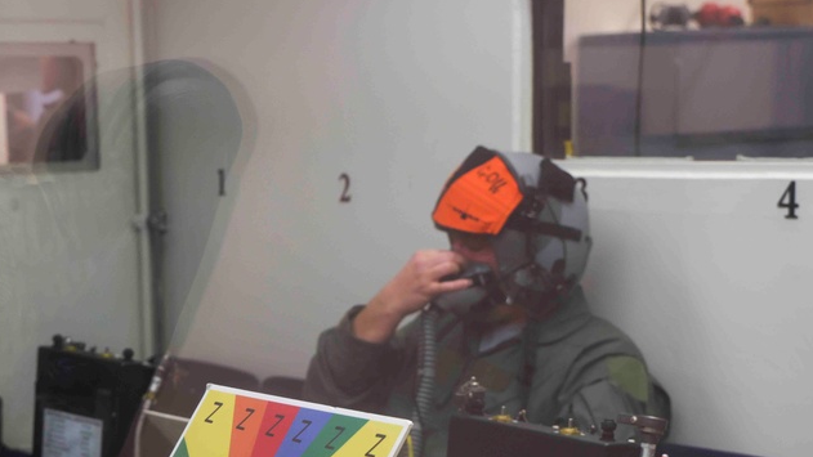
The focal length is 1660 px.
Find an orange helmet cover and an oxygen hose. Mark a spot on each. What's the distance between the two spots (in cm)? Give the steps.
Orange helmet cover: at (479, 198), depth ~ 278.7 cm
Oxygen hose: at (421, 399), depth ~ 265.7 cm
Difference across the image ~ 35.6 cm
Depth difference = 278.7 - 265.7 = 13.0 cm
Total distance = sqrt(difference across the image**2 + depth difference**2) = sqrt(35.6**2 + 13.0**2) = 37.9 cm
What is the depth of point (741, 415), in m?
2.61
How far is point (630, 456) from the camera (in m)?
2.06
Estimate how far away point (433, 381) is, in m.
2.75
